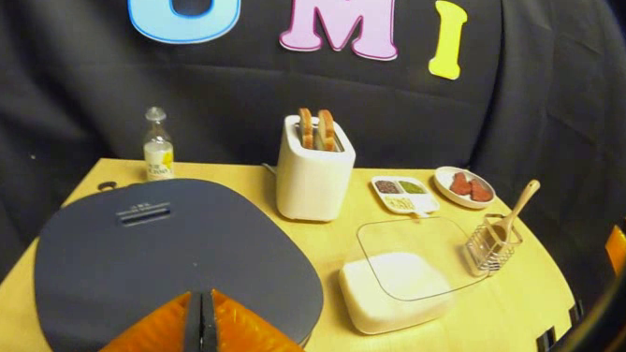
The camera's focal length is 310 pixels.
[request] How far off is the point at (441, 183) from whoever took this picture? Use a full sentence.
[reply] Relative to the camera, the point at (441, 183) sits at a depth of 810 mm.
[request] Tell me the distance from the camera to the point at (332, 54). Use a full sentence.
[reply] The camera sees the point at (332, 54) at a depth of 752 mm.
[request] Is the point at (191, 30) out past 800 mm from the camera? Write 1 for yes and 0 for no.
[reply] 0
[request] How far off is the point at (327, 236) from whoever took this picture? Use a full sentence.
[reply] The point at (327, 236) appears at a camera distance of 582 mm.
[request] Ranking the point at (240, 315) and the point at (332, 209) by distance from the camera, which comes out farther? Use a full sentence.
[reply] Of the point at (240, 315) and the point at (332, 209), the one farther from the camera is the point at (332, 209).
